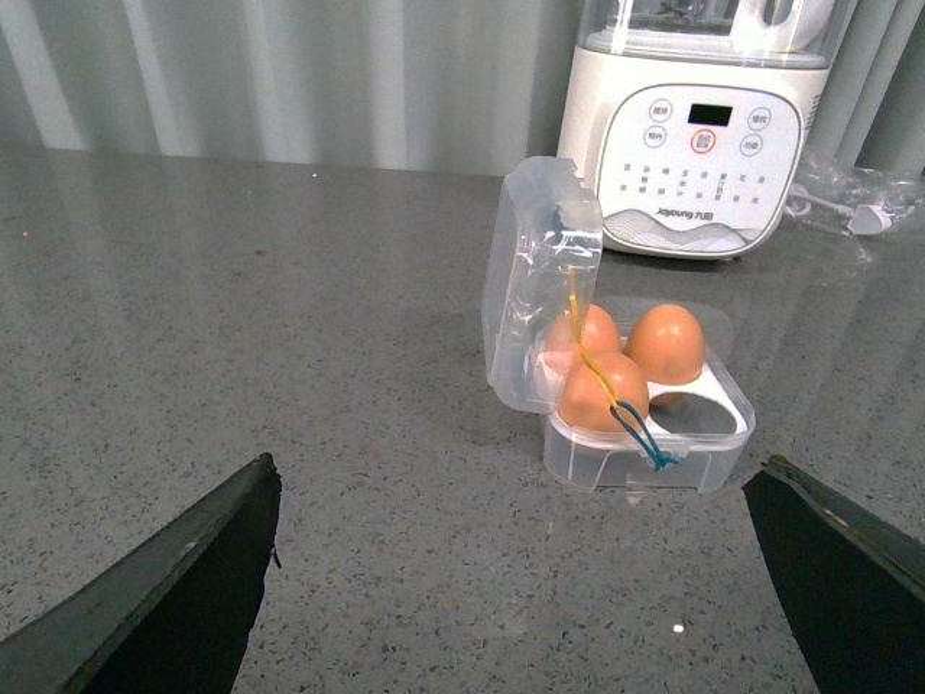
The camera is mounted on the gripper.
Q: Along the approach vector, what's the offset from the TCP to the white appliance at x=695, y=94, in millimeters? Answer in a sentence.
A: The approach depth from the fingertips to the white appliance at x=695, y=94 is about 396 millimeters.
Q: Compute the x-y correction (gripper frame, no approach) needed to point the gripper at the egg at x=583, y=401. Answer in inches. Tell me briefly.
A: Move 1.8 inches to the right and 3.1 inches down.
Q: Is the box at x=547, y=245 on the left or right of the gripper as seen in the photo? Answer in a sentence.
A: With respect to the fingers, the box at x=547, y=245 is located on the right.
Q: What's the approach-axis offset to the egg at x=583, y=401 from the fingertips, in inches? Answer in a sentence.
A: Depth-wise, along the approach, the egg at x=583, y=401 lies in front of the fingers by 5.4 inches.
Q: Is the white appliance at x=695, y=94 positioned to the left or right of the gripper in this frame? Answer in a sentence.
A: The lateral correction needed for the white appliance at x=695, y=94 is to the right.
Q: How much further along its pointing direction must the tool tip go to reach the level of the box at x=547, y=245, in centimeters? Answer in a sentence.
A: The forward distance from the fingertips along the approach axis to the box at x=547, y=245 is 13.7 centimeters.
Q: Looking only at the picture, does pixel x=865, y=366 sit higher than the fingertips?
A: Yes.
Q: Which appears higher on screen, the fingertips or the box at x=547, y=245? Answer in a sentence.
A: In the picture, the box at x=547, y=245 appears higher than the fingertips.
